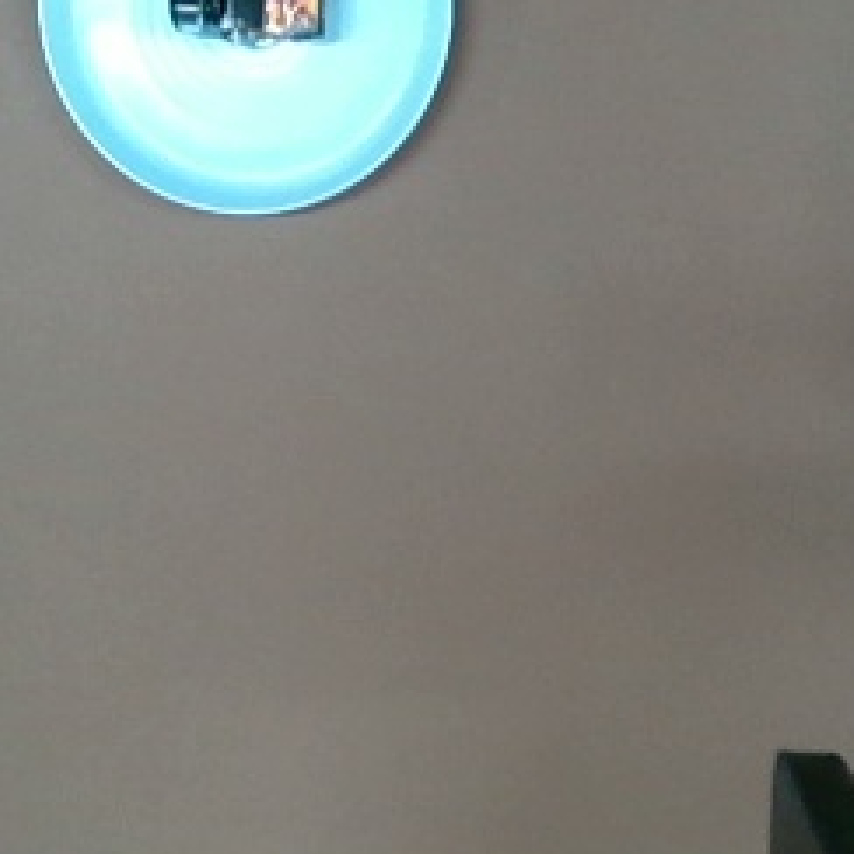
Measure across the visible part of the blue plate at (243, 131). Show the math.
Actual size ~ 18.3 cm
Edge pixels: (40, 1), (449, 1)
Apparent size = 449 - 40 = 409 px
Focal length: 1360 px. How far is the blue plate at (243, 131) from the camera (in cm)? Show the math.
Depth = focal length * actual size / apparent size = 1360 * 18.3 / 409 = 60.9 cm
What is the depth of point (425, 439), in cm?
64.2
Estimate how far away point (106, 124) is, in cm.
61.7
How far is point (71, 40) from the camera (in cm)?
61.0
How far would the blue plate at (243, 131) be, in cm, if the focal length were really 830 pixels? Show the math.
Depth = focal length * actual size / apparent size = 830 * 18.3 / 409 = 37.1 cm
